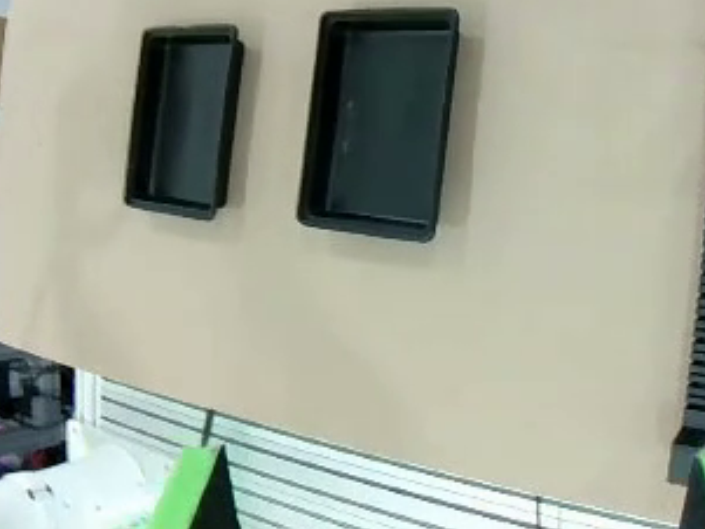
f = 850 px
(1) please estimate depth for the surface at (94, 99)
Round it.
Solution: Close to 95 cm.
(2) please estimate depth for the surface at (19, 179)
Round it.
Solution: Close to 105 cm.
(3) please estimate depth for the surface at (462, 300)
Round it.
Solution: Close to 68 cm.
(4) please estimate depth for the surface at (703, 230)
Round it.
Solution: Close to 56 cm.
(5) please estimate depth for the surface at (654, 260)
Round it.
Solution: Close to 58 cm.
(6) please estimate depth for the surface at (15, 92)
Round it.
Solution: Close to 106 cm.
